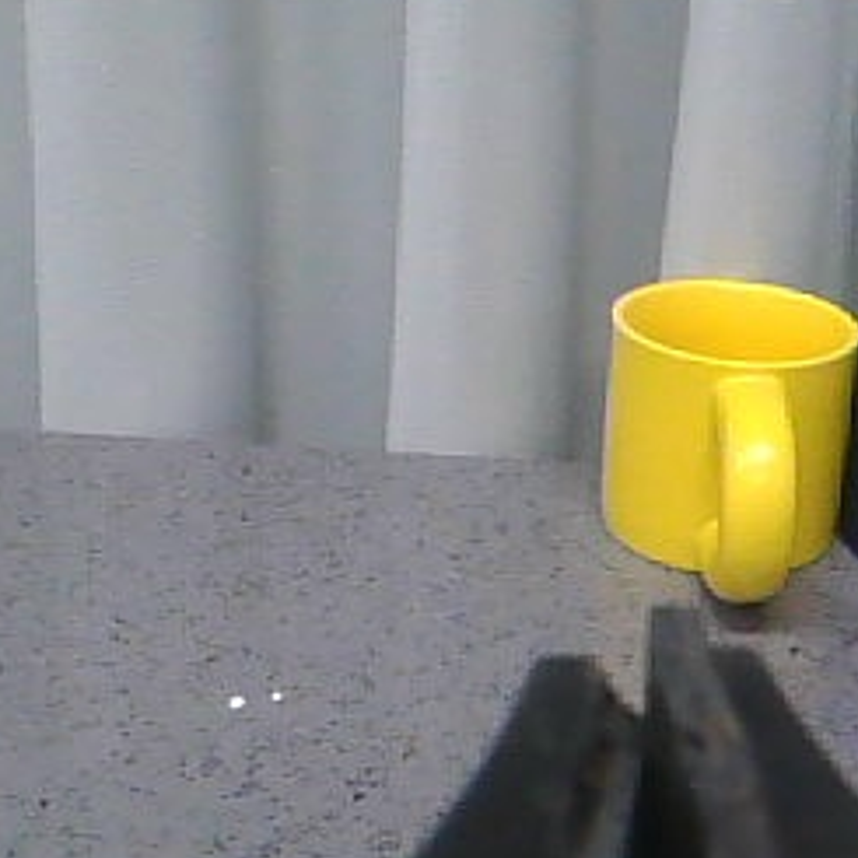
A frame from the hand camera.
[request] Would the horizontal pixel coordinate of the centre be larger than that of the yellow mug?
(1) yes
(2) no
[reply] (2)
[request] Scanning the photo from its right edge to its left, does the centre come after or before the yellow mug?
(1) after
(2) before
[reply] (1)
